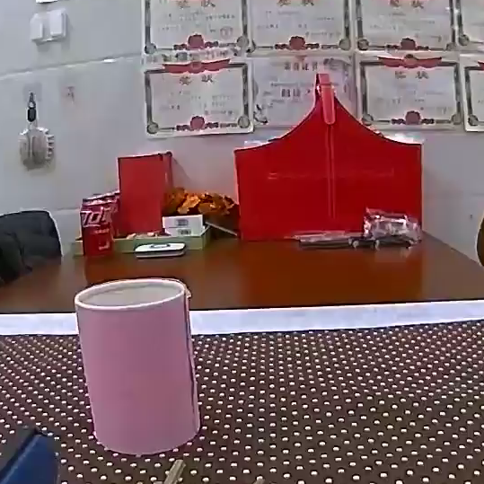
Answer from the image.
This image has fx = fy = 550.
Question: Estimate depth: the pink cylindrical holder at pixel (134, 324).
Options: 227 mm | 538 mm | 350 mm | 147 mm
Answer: 350 mm

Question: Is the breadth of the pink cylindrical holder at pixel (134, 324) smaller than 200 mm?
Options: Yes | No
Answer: Yes

